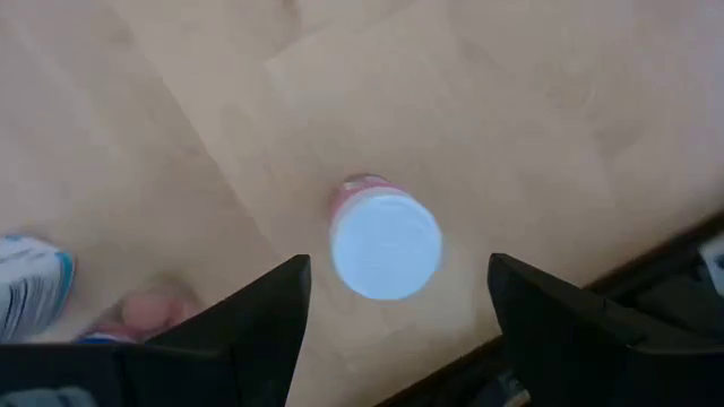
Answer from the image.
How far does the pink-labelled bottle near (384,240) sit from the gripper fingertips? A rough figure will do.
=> around 0.02 m
